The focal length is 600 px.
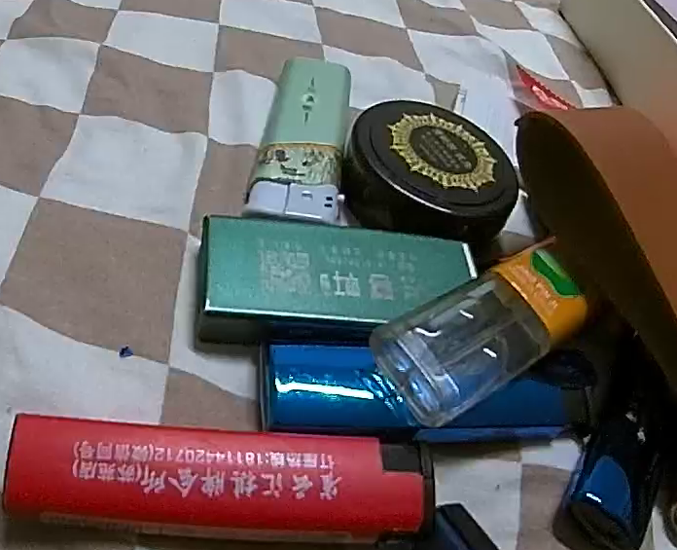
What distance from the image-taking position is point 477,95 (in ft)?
0.675

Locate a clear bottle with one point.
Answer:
[476, 337]

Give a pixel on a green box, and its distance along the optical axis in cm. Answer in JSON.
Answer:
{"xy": [329, 280], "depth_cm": 12.9}

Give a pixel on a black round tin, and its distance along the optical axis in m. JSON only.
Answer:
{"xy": [433, 166], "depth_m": 0.154}

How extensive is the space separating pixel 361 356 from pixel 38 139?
0.108 metres

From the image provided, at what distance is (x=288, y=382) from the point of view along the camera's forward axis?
11.2 cm

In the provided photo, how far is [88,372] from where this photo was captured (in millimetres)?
110

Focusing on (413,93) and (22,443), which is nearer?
(22,443)

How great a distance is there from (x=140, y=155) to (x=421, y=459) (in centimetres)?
10.7

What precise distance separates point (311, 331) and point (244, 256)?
0.072 ft

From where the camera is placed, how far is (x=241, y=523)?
9.2cm

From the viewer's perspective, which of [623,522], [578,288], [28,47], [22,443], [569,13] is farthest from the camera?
[569,13]

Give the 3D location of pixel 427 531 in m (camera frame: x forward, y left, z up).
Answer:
(0.101, -0.018, -0.045)

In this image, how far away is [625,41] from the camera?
23.6cm

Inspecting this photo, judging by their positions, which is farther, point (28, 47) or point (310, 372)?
point (28, 47)

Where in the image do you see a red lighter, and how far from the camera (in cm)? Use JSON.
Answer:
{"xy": [211, 479], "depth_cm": 9.3}

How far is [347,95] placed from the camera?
7.30 inches

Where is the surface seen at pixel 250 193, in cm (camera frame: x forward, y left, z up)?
(14.7, 2.1, 2.0)

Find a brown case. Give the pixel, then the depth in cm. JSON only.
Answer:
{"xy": [659, 299], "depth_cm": 12.0}

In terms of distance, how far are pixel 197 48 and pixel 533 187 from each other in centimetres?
12.4

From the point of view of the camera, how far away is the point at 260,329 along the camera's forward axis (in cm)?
12.2

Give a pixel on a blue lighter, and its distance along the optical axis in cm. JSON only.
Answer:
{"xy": [322, 390], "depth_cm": 11.2}

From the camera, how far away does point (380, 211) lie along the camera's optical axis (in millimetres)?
151
